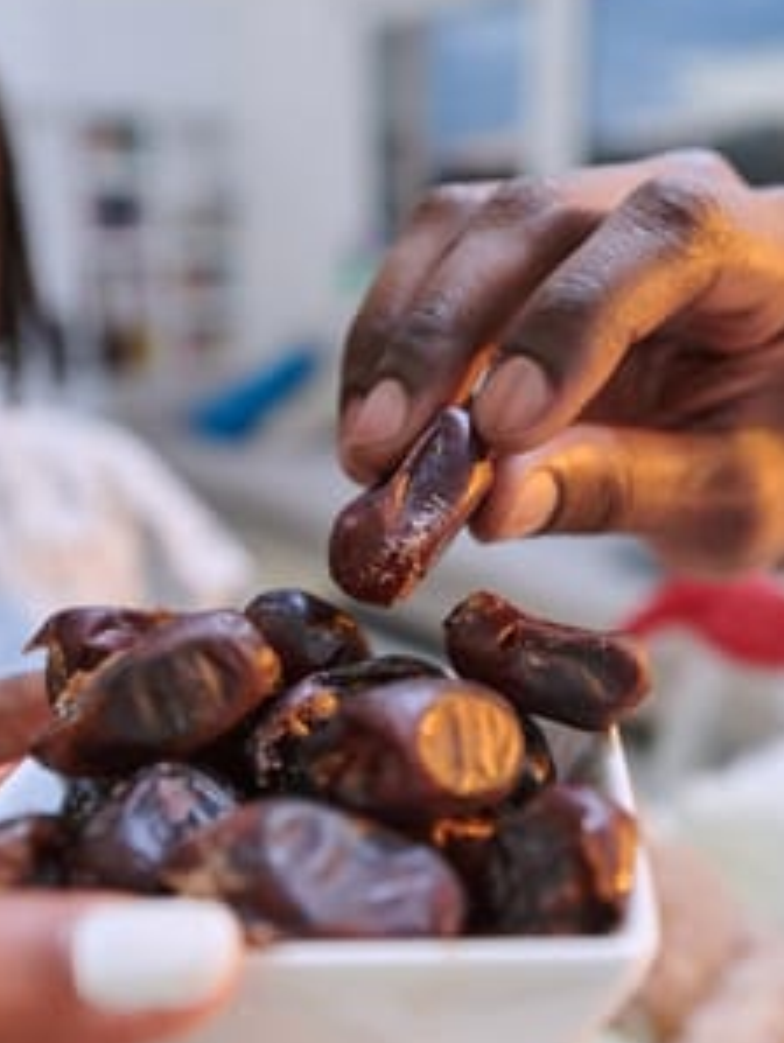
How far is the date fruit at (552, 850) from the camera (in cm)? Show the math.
Opposite edges: (467, 858), (639, 858)
True size ≈ 3.5 cm
Size in pixels = 639 − 467 = 172 px
Focal length ≈ 1200 px
Distance = focal length × true size / size in pixels = 1200 × 3.5 / 172 = 24.4 cm
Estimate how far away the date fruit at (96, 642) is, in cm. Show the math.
Opposite edges: (51, 702), (173, 613)
True size ≈ 4.1 cm
Size in pixels = √((173 − 51)² + (702 − 613)²) = 151 px
Distance = focal length × true size / size in pixels = 1200 × 4.1 / 151 = 32.6 cm
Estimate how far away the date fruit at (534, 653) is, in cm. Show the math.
Opposite edges: (443, 631), (646, 695)
True size ≈ 5.6 cm
Size in pixels = √((646 − 443)² + (695 − 631)²) = 213 px
Distance = focal length × true size / size in pixels = 1200 × 5.6 / 213 = 31.5 cm
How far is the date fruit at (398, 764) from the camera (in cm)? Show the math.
Opposite edges: (299, 753), (526, 753)
True size ≈ 4.9 cm
Size in pixels = 526 − 299 = 227 px
Distance = focal length × true size / size in pixels = 1200 × 4.9 / 227 = 25.9 cm
